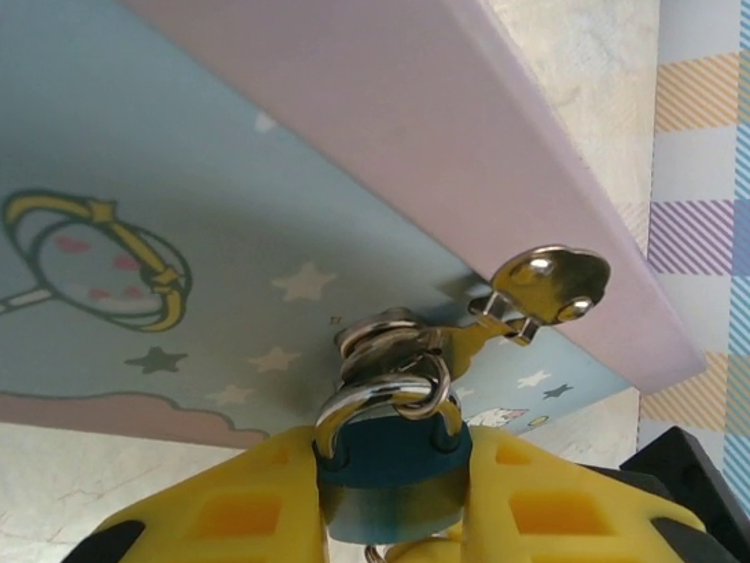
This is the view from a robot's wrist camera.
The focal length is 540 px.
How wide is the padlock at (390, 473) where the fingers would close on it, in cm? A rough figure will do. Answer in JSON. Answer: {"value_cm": 2}
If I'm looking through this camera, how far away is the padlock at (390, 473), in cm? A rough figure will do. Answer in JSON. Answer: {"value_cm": 8}
